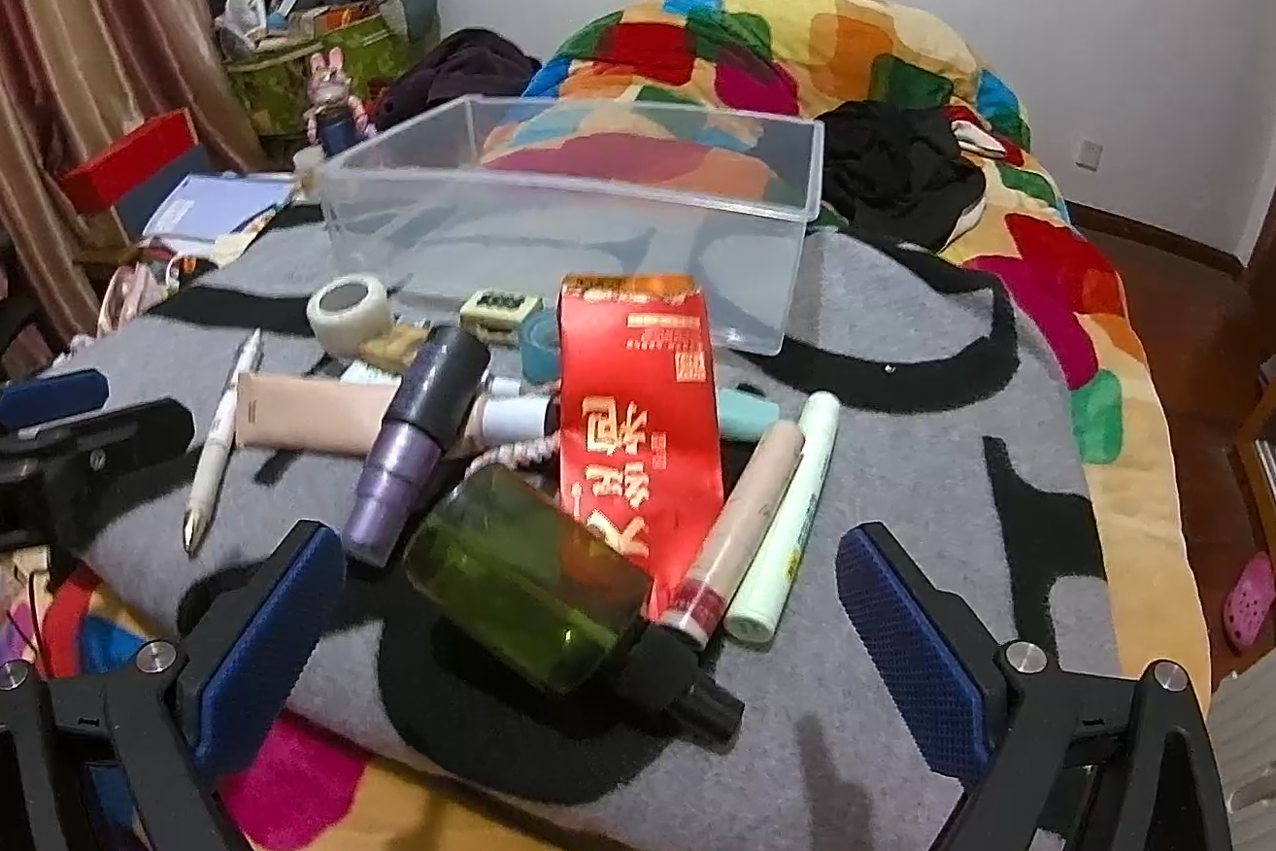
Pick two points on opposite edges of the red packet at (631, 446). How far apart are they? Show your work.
Physical size ~ 5.3 cm
Edge pixels: (560, 447), (718, 445)
Apparent size = sqrt((718 - 560)**2 + (447 - 445)**2) = 158 px
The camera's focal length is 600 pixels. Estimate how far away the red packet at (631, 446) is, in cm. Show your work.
Distance = focal length * physical size / apparent size = 600 * 5.3 / 158 = 20.1 cm
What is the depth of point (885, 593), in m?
0.086
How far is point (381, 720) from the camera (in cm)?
14.2
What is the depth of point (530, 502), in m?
0.143
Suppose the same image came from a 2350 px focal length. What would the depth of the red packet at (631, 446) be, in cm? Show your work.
Distance = focal length * physical size / apparent size = 2350 * 5.3 / 158 = 78.8 cm
